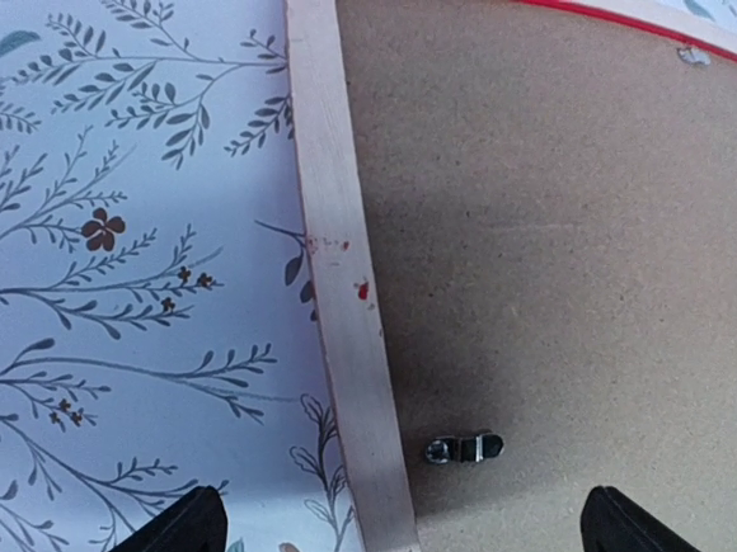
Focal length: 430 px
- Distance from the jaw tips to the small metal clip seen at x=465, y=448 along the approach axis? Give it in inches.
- The small metal clip seen at x=465, y=448: 1.1in.
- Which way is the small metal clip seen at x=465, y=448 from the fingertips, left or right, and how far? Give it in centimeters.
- About 1.8cm right, I think.
